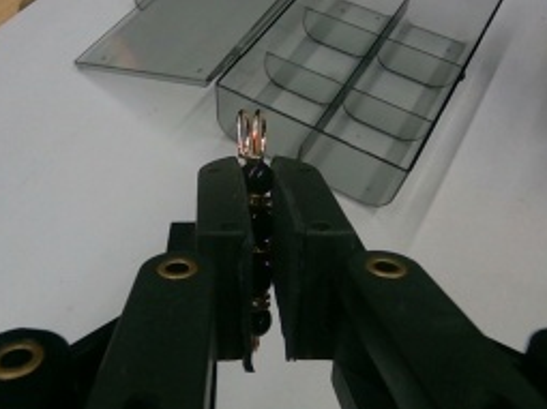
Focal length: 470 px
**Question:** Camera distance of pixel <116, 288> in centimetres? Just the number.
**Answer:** 25.1

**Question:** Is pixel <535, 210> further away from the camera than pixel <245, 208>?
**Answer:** yes

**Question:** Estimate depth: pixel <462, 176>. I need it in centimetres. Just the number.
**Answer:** 31.5

